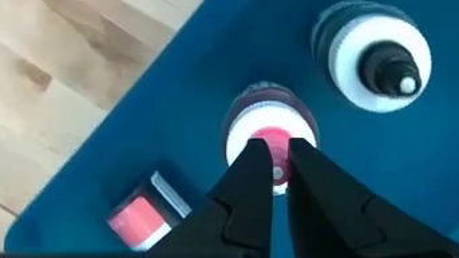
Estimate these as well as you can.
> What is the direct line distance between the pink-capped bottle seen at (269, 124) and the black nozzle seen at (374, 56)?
approx. 0.03 meters
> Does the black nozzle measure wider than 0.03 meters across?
no
